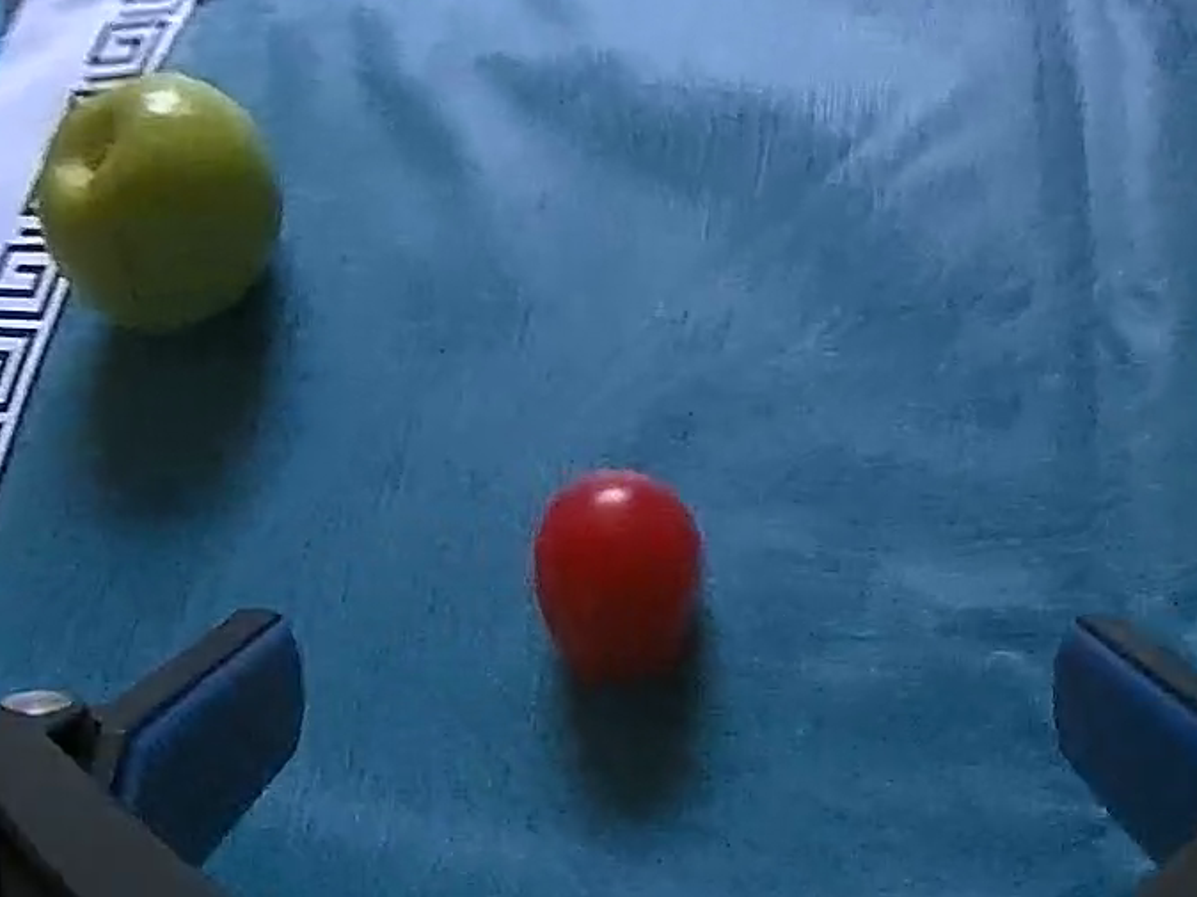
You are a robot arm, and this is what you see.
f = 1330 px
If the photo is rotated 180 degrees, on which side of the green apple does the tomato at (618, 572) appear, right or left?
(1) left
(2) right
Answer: 1
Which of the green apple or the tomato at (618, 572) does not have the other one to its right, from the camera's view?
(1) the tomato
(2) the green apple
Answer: 1
